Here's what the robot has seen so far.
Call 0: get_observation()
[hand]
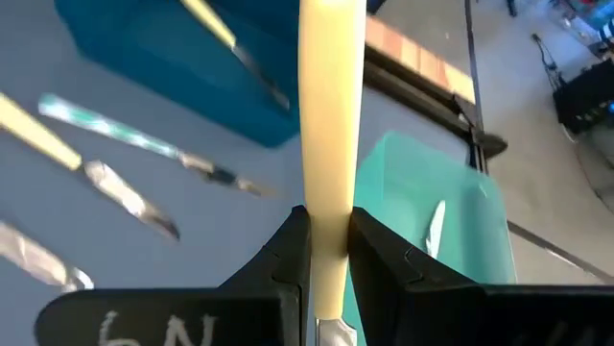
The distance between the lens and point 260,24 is 0.426 meters.
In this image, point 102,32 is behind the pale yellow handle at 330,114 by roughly 0.188 meters.
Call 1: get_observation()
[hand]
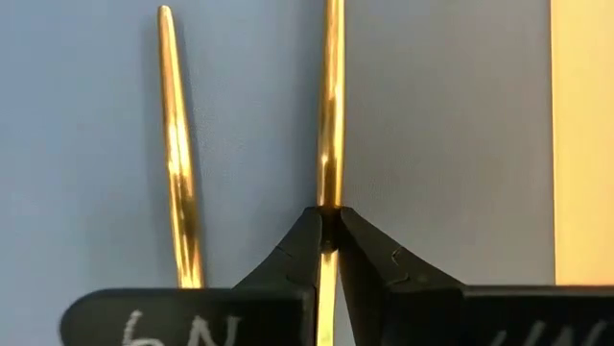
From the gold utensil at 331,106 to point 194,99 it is 0.043 meters.
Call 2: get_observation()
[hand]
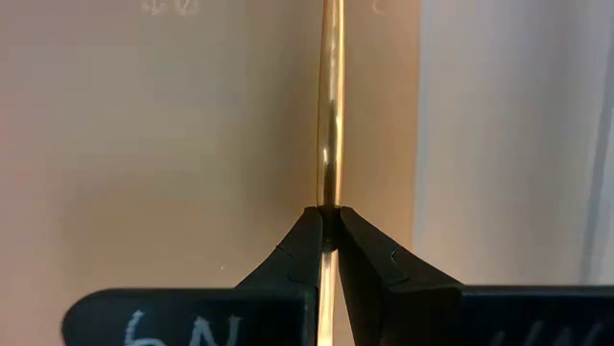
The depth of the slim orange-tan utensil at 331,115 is 0.113 meters.
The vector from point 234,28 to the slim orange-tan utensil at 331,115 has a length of 0.044 meters.
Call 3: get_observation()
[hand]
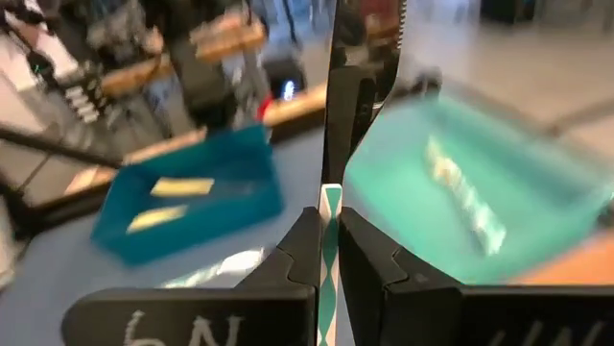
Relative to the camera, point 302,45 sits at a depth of 3.868 meters.
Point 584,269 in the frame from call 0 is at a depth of 1.915 meters.
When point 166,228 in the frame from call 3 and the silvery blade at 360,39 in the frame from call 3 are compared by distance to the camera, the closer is the silvery blade at 360,39 in the frame from call 3.
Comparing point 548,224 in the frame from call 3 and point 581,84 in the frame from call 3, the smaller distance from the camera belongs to point 548,224 in the frame from call 3.
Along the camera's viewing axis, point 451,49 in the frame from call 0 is 2.434 meters out.
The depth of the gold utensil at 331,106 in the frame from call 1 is 0.099 meters.
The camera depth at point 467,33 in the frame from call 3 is 3.054 meters.
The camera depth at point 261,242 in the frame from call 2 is 0.118 meters.
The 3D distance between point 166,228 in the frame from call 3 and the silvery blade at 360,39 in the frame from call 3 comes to 0.385 meters.
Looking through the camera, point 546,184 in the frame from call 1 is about 0.109 meters away.
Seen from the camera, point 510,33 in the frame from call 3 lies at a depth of 2.822 meters.
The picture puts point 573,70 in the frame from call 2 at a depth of 0.128 meters.
